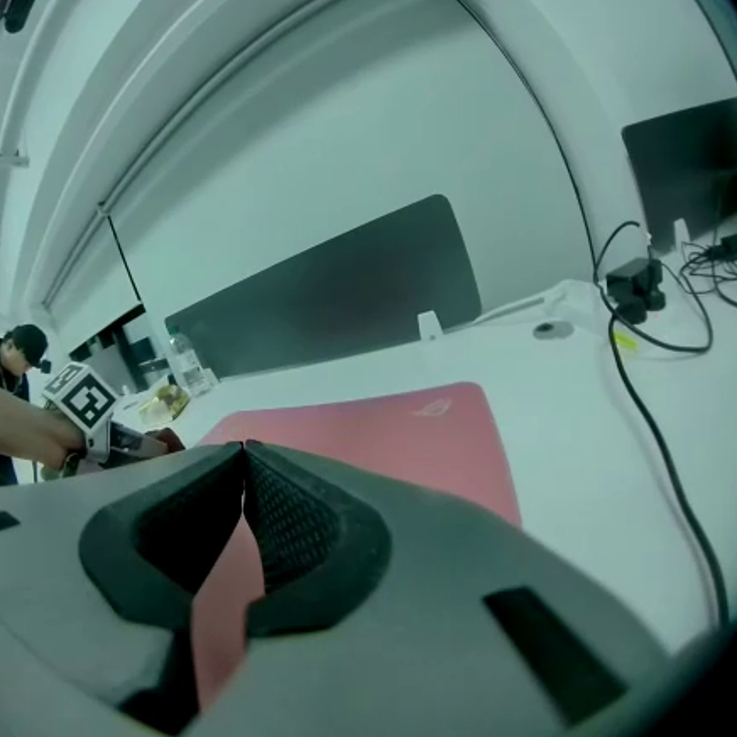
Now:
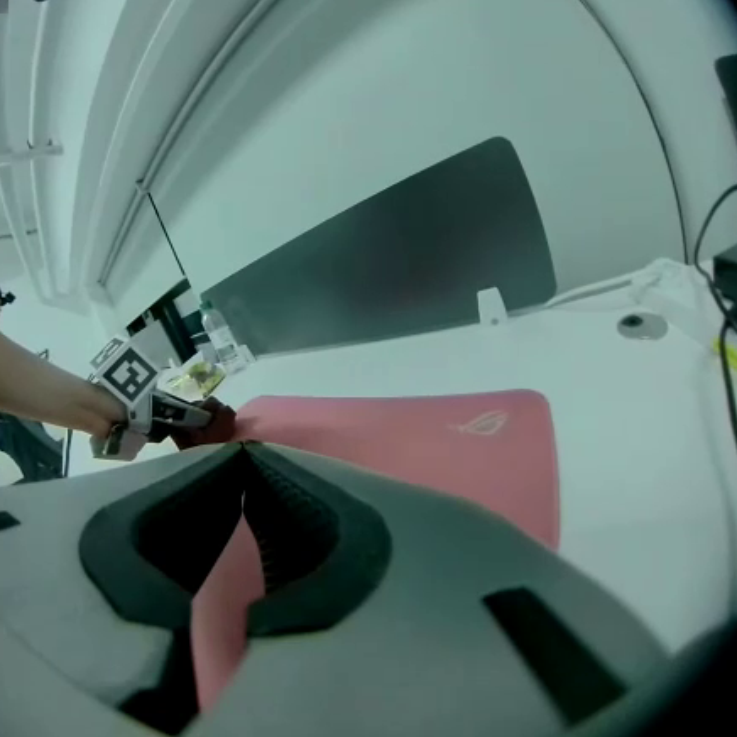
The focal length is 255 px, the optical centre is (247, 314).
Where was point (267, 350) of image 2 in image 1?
[230, 373]
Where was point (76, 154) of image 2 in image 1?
[41, 169]
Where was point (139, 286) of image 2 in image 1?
[87, 311]
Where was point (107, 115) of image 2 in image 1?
[79, 135]
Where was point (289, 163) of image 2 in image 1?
[253, 202]
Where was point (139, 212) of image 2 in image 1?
[96, 234]
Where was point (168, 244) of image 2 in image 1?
[124, 268]
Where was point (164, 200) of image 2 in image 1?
[125, 224]
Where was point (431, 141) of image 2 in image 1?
[378, 193]
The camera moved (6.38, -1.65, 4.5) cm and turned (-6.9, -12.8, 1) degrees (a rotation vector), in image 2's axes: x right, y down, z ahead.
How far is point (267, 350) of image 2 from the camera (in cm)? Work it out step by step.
Match in image 1: (230, 373)
Lens distortion: small
Corrected for the turn = (230, 373) rotated by (6.9, 12.8, -1) degrees = (288, 341)
Disparity in x = 288 - 267 = 21 px
Pixels from centre = 288 - 247 = 41 px
Depth = (focal length * move right - pixels from centre * move ahead) / disparity = (255 * 6.38 - 41 * 4.5) / 21 = (1626.9 - 184.5) / 21 = 1442.4 / 21 = 68.7 cm
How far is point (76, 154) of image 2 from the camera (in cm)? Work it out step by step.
Match in image 1: (41, 169)
Lens distortion: too large to triangulate
Depth ~ 111.8 cm
